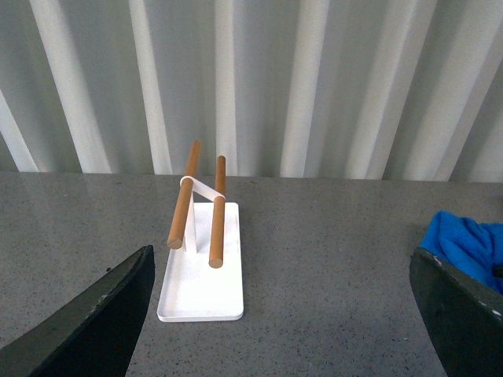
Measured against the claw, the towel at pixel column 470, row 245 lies right.
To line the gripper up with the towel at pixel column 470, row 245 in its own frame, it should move 0.30m right and 0.21m down.
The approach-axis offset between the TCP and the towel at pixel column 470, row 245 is 0.26m.
